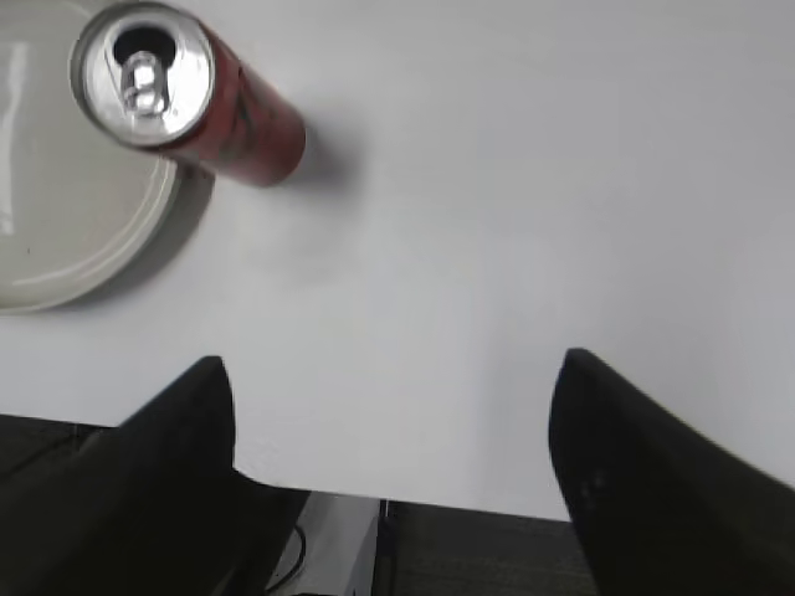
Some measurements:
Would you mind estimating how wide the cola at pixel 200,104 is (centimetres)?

4.8 centimeters.

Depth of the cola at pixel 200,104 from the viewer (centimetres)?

22.2 centimeters.

